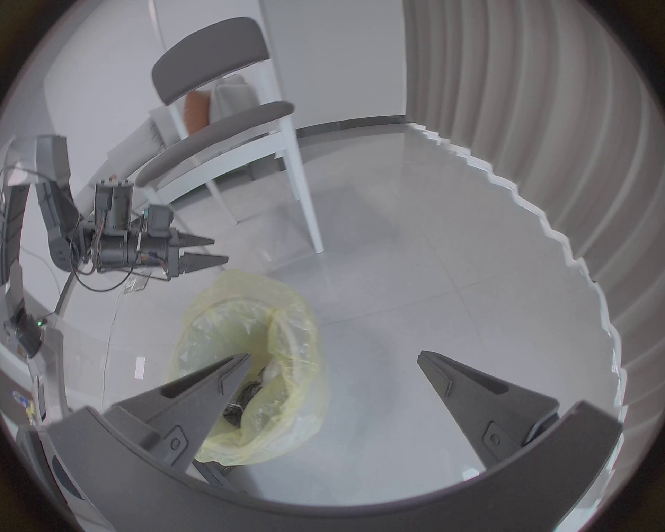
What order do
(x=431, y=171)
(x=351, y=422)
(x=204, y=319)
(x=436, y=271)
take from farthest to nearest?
1. (x=431, y=171)
2. (x=436, y=271)
3. (x=351, y=422)
4. (x=204, y=319)

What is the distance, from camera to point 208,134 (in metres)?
0.248

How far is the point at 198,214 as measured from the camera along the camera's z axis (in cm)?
97.5

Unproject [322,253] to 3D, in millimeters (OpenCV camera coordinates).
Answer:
(-36, -46, 620)

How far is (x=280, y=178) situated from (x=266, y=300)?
3.234 feet

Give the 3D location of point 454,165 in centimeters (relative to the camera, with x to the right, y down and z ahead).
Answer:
(75.4, -62.5, 89.3)

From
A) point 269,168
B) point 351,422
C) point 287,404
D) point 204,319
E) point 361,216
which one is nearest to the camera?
point 287,404

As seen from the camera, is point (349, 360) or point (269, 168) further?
point (269, 168)

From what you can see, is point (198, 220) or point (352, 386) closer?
point (352, 386)

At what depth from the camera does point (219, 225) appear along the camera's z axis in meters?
0.839

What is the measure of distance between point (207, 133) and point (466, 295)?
29.21 inches

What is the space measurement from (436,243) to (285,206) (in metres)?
0.673

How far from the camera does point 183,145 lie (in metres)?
0.243

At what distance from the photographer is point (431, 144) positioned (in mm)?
1109

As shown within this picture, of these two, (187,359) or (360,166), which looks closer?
(187,359)

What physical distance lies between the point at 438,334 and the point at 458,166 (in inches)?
41.54

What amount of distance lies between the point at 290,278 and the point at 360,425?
0.454m

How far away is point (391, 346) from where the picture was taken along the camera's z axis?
16.31 inches

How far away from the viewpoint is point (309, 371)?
20.0 centimetres

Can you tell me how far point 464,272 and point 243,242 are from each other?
0.845m

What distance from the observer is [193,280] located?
64.3cm

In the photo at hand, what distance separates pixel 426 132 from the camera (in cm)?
125.9

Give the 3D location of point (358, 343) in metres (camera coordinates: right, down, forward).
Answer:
(0.065, 0.193, 0.433)
